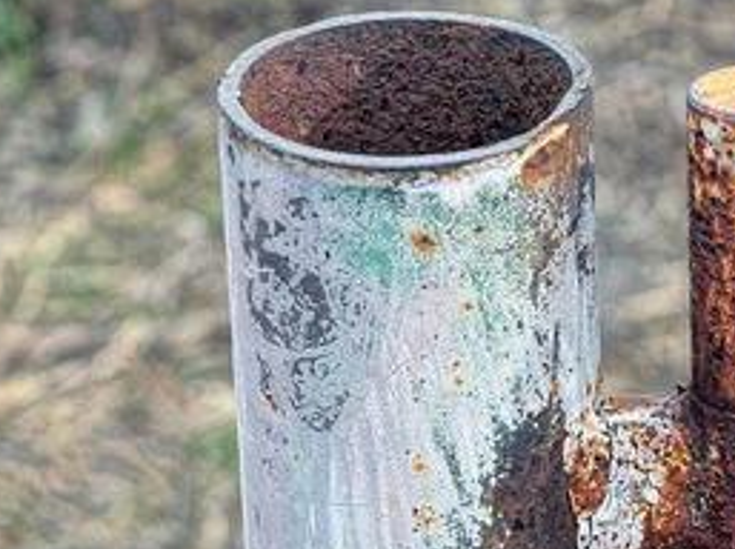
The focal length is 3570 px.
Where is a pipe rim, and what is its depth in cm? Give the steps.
Pixel: (396, 161)
Edge pixels: (218, 104), (590, 87)
Apparent size = sqrt((590 - 218)^2 + (104 - 87)^2) = 372 px
Actual size: about 5.9 cm
Depth = focal length * actual size / apparent size = 3570 * 5.9 / 372 = 56.6 cm
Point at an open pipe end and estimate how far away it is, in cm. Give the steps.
Pixel: (401, 87)
Edge pixels: (221, 95), (584, 78)
Apparent size = sqrt((584 - 221)^2 + (95 - 78)^2) = 363 px
Actual size: about 6.1 cm
Depth = focal length * actual size / apparent size = 3570 * 6.1 / 363 = 60.0 cm
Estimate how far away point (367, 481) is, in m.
0.569
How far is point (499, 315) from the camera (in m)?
0.562
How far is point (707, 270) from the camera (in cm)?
57.3
